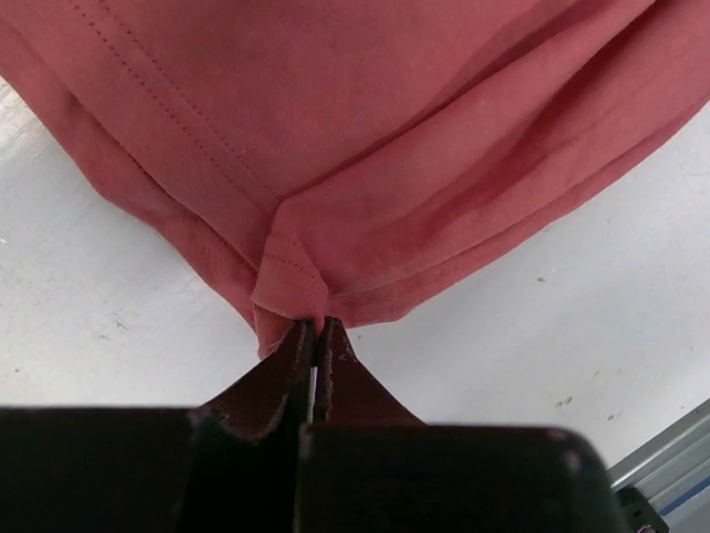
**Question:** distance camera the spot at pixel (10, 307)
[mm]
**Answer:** The z-distance from the camera to the spot at pixel (10, 307) is 151 mm.

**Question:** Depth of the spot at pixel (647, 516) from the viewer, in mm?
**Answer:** The spot at pixel (647, 516) sits 318 mm from the camera.

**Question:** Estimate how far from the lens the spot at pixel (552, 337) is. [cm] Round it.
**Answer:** The distance between the lens and the spot at pixel (552, 337) is 23 cm.

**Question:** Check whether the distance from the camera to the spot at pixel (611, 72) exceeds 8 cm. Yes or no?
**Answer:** Yes

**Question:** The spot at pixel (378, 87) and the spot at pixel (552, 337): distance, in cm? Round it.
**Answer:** Between the spot at pixel (378, 87) and the spot at pixel (552, 337), the distance is 14 cm.

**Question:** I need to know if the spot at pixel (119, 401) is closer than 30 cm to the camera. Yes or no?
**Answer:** Yes

